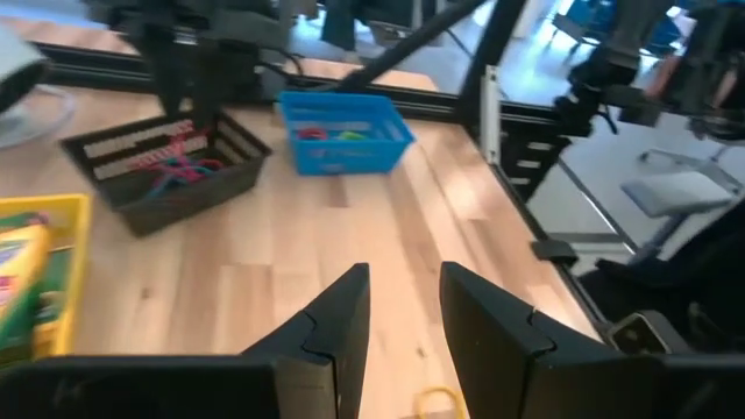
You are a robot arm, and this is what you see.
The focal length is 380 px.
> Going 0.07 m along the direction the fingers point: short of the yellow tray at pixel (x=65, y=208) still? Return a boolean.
True
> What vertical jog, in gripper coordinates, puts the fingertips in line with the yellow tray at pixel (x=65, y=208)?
It's 0.039 m down in the gripper's frame.
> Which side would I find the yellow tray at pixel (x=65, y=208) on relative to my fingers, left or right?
Left for the yellow tray at pixel (x=65, y=208).
